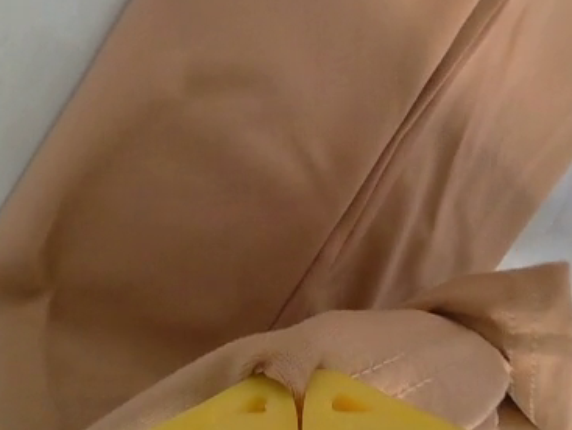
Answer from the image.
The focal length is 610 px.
Who is nearer to the camera, the point at (125, 309) or the point at (449, 158)?
point at (125, 309)
Camera distance of the point at (14, 123)? Use cm. Leave out the unit.
15.9
Work out how far the point at (14, 123) is from the point at (248, 158). Use cm. Leave out the unit.
7.1
Check whether the distance from the camera to the point at (293, 59) is below 8 centimetres. True or false?
False
Tell me the distance between the camera and the point at (233, 175). Use cm. Leave out the unit.
19.8
Find out if the point at (45, 326) is farther than 10 centimetres from the camera
True or false?
True
Let me know the depth of the point at (248, 158). Use cm. Leave out the unit.
19.8
